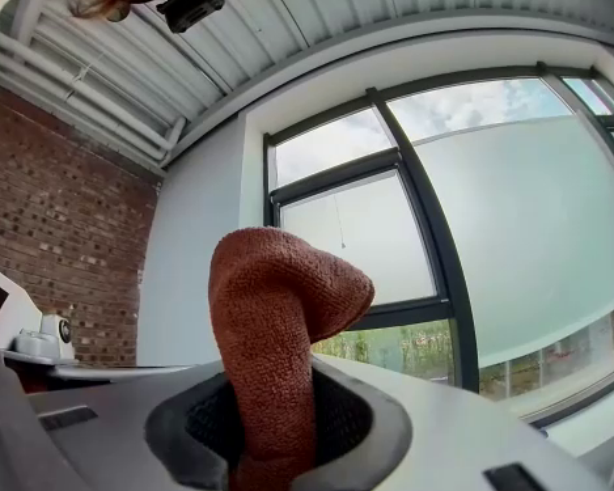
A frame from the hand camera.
<question>is the spot at 309,267 more distant from the lens than the spot at 136,331
Reply YES or NO.</question>
<answer>NO</answer>
<question>Please determine how far apart the red cloth at 284,305 and the spot at 308,233 are.</question>
<answer>Best guess: 1.22 m.</answer>
<question>What's the 3D distance the spot at 224,105 to the spot at 136,331?</question>
<answer>Straight line: 2.25 m.</answer>
